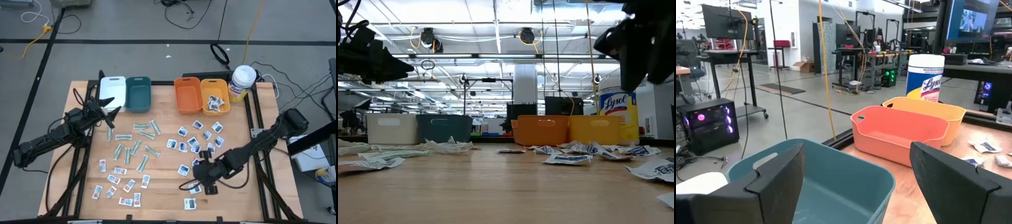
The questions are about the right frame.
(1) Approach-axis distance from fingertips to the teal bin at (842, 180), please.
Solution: Something like 17.1 centimetres.
